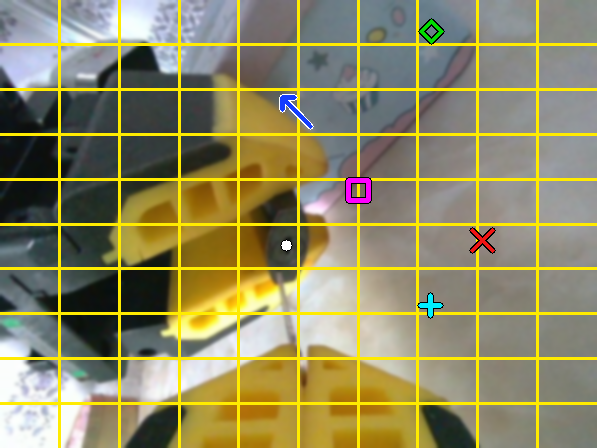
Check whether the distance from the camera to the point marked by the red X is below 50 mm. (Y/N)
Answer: N
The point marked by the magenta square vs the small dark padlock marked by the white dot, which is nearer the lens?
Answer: the small dark padlock marked by the white dot
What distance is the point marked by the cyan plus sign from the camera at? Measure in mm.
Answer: 111 mm
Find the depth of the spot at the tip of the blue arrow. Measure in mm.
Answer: 127 mm
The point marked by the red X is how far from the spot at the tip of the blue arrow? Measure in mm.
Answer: 79 mm
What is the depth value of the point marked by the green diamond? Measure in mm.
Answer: 120 mm
